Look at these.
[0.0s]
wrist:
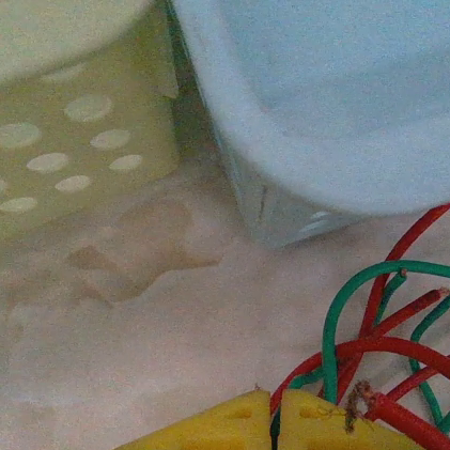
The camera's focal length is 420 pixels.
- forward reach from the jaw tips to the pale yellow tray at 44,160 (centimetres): 2.3
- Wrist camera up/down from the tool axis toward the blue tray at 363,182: up
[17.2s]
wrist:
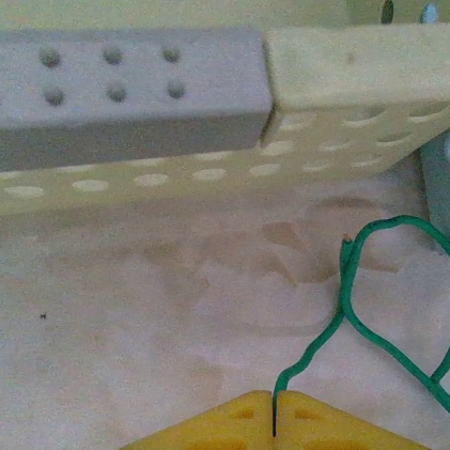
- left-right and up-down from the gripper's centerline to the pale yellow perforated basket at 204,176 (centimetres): 1.9 to the left and 4.3 up
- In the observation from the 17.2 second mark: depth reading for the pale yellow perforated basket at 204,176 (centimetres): 11.1
